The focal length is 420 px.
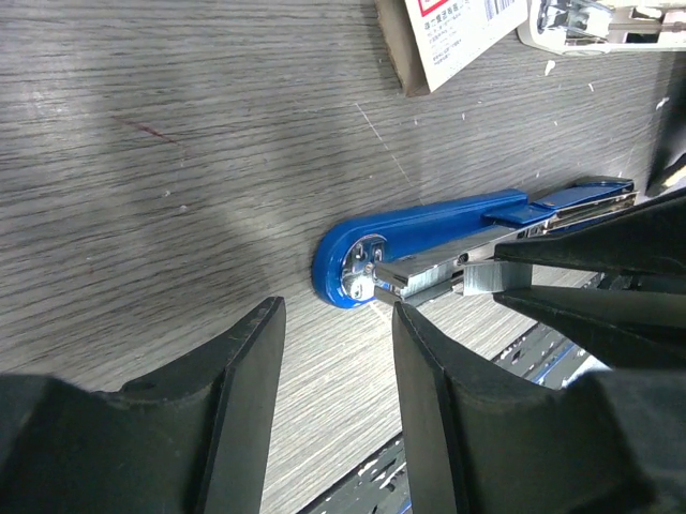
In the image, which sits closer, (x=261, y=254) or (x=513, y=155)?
(x=261, y=254)

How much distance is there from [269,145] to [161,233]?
4.4 centimetres

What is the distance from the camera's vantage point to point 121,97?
0.347 feet

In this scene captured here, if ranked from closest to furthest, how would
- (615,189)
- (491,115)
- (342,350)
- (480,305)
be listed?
(342,350), (491,115), (480,305), (615,189)

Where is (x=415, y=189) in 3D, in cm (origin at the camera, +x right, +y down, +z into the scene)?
(3.3, -3.2, 19.1)

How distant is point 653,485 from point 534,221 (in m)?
0.206

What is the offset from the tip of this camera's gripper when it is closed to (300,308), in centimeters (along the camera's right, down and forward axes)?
(-1.5, 0.3, 1.7)

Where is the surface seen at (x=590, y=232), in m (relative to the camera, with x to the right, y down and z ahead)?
(0.076, -0.008, 0.128)

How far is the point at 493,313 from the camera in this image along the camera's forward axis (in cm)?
28.1

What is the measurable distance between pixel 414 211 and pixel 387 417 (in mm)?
117

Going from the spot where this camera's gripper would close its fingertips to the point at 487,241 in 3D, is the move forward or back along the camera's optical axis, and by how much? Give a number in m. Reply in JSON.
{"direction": "forward", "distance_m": 0.040}

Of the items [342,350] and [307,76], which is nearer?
[307,76]

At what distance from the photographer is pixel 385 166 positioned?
17.4 cm

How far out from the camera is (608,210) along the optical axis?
28.5 cm

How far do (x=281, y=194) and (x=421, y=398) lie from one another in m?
0.085

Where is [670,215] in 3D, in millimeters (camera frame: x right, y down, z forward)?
(80, -10, 101)

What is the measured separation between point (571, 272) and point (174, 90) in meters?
0.350

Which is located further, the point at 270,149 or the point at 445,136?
the point at 445,136

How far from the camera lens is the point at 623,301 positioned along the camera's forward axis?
5.66 inches

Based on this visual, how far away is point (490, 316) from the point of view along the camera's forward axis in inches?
10.98

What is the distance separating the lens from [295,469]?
7.63 inches

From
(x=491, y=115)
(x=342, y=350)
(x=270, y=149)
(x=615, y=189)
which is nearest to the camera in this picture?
(x=270, y=149)

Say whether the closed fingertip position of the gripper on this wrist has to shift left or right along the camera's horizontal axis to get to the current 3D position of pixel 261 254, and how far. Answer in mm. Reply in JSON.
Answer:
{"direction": "left", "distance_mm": 26}

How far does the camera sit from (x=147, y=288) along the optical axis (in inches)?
4.90

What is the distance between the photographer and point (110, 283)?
0.117m

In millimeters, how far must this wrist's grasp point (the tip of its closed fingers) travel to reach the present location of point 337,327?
37
